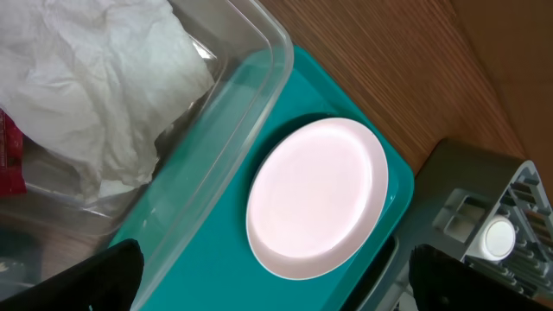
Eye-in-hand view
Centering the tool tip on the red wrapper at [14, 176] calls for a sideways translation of 0.149 metres to the left.
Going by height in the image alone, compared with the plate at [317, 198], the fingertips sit lower.
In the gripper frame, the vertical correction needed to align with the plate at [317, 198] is 0.113 metres down.
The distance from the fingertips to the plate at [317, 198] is 0.232 metres.
